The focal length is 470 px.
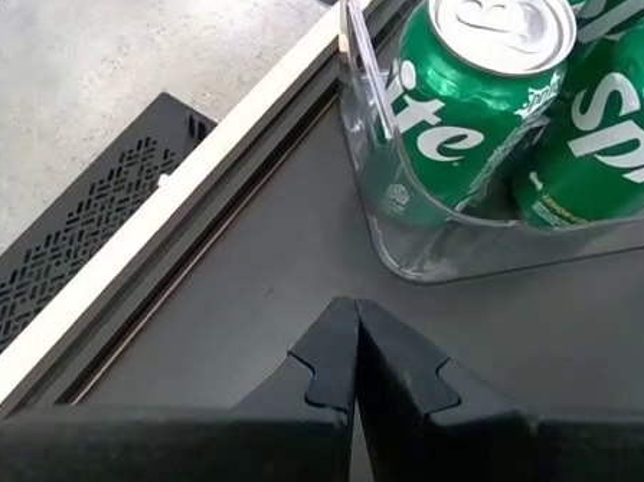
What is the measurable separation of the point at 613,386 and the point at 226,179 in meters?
0.247

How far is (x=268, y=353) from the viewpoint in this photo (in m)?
0.250

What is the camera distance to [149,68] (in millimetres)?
1264

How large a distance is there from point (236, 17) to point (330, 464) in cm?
150.1

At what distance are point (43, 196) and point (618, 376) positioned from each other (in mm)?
1199

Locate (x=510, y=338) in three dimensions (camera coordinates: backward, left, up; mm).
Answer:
(-263, -106, -55)

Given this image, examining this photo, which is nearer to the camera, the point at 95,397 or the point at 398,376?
the point at 398,376

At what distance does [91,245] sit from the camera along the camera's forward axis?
1.693 ft

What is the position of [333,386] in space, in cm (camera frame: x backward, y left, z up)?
(-6.5, -0.2, -2.0)

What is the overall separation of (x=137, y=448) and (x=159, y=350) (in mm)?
227

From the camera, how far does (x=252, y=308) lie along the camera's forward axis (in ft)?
0.848

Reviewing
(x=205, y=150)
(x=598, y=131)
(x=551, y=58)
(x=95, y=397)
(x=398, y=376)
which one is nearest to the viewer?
(x=398, y=376)

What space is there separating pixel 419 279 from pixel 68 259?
1.368 ft

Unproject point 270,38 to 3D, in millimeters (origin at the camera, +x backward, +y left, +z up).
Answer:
(-1330, 150, 582)

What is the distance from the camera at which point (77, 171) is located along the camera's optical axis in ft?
3.706

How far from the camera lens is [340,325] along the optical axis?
0.087 meters

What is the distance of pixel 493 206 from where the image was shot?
0.946 ft

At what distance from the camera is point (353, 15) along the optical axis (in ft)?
0.658

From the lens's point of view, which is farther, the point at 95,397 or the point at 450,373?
the point at 95,397

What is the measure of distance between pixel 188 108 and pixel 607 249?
0.493 meters

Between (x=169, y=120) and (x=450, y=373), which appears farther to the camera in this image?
(x=169, y=120)

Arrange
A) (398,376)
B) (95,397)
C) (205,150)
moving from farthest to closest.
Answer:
(205,150), (95,397), (398,376)

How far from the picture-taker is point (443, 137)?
186 millimetres
